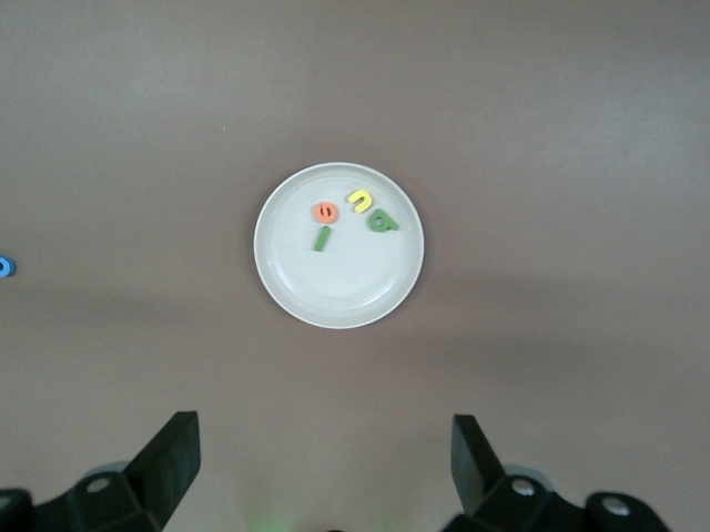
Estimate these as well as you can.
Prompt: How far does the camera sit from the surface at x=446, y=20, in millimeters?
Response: Its depth is about 470 mm.

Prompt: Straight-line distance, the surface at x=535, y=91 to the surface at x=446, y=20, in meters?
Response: Estimated: 0.128 m.

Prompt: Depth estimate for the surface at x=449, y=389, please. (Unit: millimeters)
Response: Depth: 574 mm.

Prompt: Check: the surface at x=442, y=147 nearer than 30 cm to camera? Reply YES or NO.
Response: NO

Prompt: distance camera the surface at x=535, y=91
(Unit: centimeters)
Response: Depth: 48.8 cm.

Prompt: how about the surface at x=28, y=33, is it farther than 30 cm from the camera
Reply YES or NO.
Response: YES

